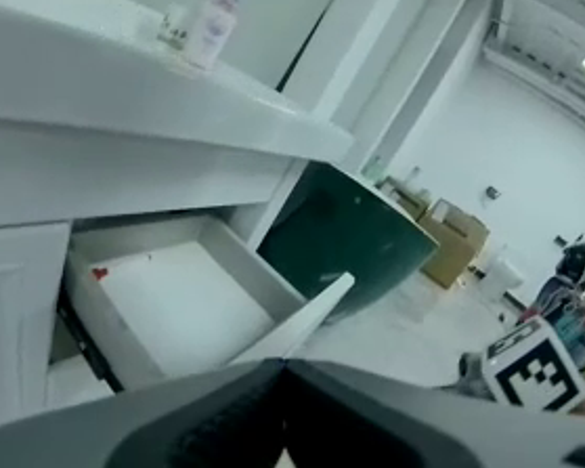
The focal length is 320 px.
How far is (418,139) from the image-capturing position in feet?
10.10

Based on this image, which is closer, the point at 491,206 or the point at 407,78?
the point at 407,78

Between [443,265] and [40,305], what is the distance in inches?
112.70

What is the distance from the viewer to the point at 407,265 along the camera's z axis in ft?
3.43

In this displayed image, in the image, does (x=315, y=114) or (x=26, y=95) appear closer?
(x=26, y=95)

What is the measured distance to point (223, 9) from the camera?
0.45 meters

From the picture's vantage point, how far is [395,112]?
209.3cm

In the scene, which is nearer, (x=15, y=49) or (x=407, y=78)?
(x=15, y=49)

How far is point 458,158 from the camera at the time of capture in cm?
355.1

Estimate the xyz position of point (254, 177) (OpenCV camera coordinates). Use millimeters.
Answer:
(-49, -73, 401)

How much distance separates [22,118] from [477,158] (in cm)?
418.8

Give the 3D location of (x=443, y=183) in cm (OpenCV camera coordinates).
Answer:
(188.0, -60.7, 368.0)

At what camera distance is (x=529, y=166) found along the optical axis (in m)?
3.22

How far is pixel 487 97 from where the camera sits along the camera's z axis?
3.25m

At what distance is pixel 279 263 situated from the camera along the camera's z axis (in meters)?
1.22

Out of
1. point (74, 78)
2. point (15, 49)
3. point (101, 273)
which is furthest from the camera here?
point (101, 273)

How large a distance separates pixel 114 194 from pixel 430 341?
1.93 m

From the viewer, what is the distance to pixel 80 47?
0.388 feet

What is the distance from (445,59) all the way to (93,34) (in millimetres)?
3161

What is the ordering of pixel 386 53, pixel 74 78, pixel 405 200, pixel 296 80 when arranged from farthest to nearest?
pixel 405 200 > pixel 386 53 > pixel 296 80 > pixel 74 78

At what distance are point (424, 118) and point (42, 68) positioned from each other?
321.2cm

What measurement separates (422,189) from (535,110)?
6.316ft

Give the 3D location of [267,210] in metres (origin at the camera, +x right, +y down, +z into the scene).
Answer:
(-0.039, -0.036, 0.487)
